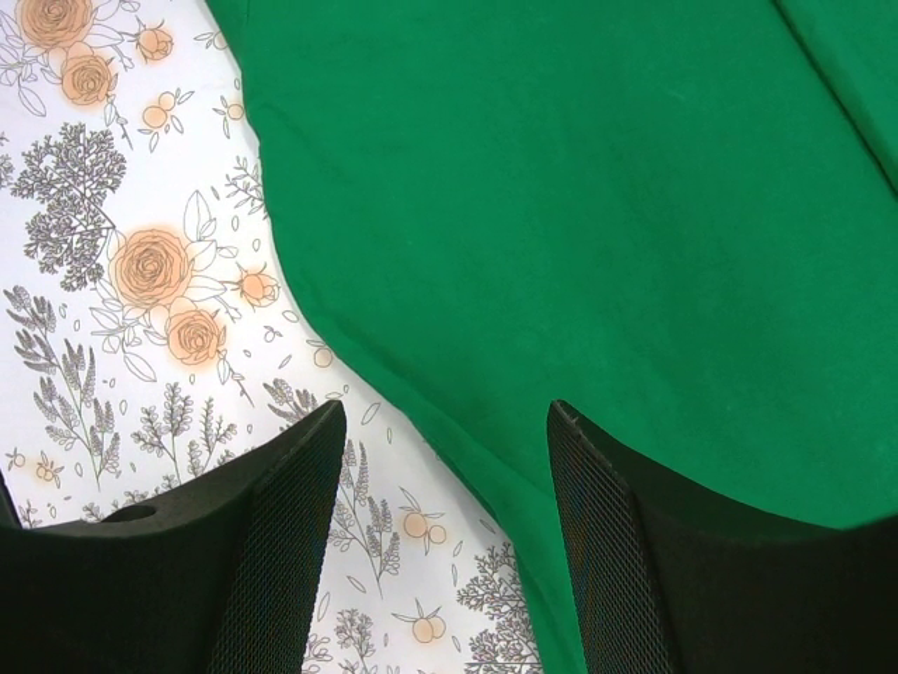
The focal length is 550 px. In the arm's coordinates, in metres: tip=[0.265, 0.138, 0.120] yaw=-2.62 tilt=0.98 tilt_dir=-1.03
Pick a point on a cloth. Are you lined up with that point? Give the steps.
Cloth: pixel (615, 207)
Going straight down, the gripper lands at: (456, 410)
Error right in the image ≈ 0.075 m
Error up in the image ≈ 0.094 m
Image right, in the arm's axes = (cos(yaw), sin(yaw)) = (cos(-2.62), sin(-2.62)) = (-0.867, -0.498)
Image up, in the arm's axes = (-sin(yaw), cos(yaw)) = (0.498, -0.867)
Move = error right * image right + error up * image up = 0.075 * (-0.867, -0.498) + 0.094 * (0.498, -0.867) = (-0.018, -0.119) m
New position = tip + move = (0.265, 0.138) + (-0.018, -0.119) = (0.247, 0.019) m
Length of the move = sqrt((-0.018)^2 + (-0.119)^2) = 0.120 m
Lined up (within 0.02 m)? 0.120 >= 0.02, so no
